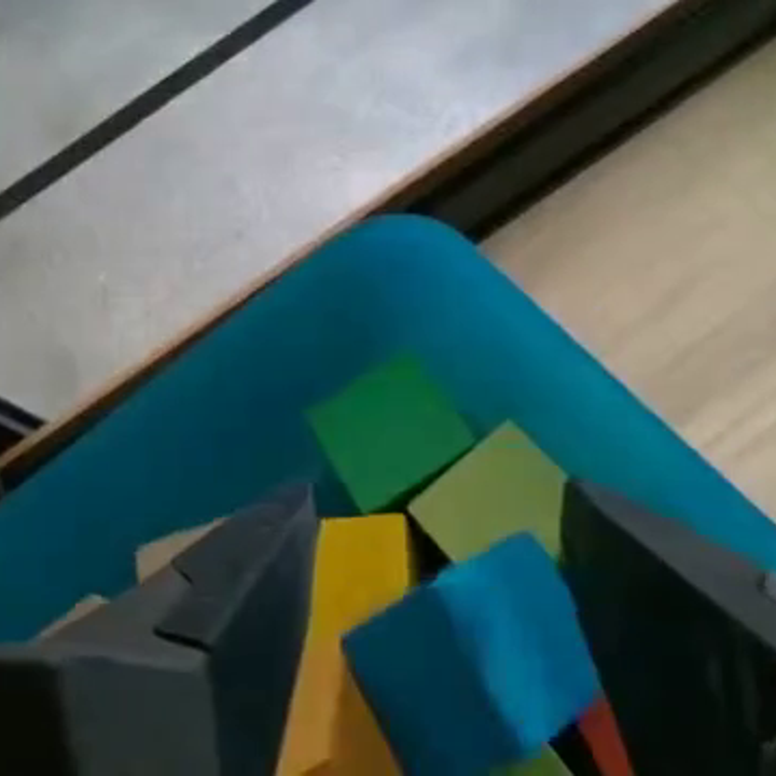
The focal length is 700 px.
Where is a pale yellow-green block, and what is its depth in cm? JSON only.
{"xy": [492, 499], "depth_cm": 14.8}
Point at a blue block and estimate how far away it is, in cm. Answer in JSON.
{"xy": [468, 658], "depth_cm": 11.5}
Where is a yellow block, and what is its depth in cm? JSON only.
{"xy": [348, 561], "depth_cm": 14.6}
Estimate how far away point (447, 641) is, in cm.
11.7
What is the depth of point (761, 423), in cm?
17.2
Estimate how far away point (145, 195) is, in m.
1.405
